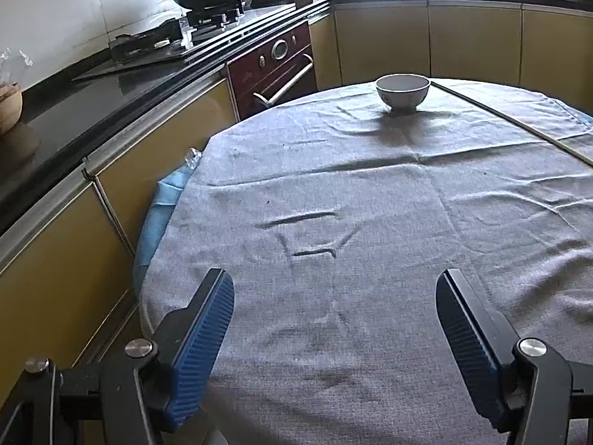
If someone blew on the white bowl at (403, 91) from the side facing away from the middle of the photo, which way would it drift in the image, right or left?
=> Left
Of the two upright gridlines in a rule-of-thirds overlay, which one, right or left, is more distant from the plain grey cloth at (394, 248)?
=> Left
